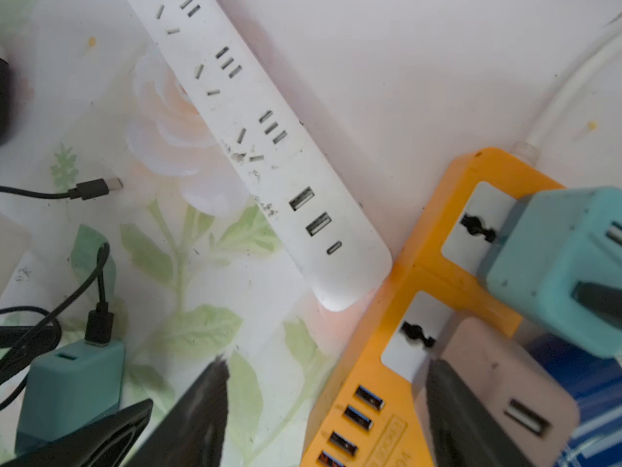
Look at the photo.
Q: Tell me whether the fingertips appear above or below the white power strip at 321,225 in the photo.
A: In the photo, the fingertips are below the white power strip at 321,225.
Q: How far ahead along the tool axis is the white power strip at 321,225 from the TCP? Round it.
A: Something like 7 cm.
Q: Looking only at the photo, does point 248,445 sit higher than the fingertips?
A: No.
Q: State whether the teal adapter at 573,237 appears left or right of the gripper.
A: Right for the teal adapter at 573,237.
